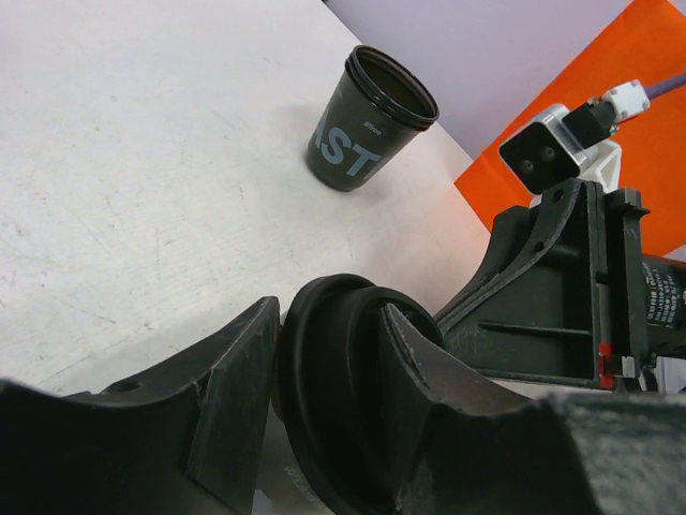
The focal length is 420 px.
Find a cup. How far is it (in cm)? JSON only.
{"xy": [379, 107], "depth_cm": 31.8}
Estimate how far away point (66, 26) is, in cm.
31.4
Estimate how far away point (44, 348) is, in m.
0.189
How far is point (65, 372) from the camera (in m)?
0.188
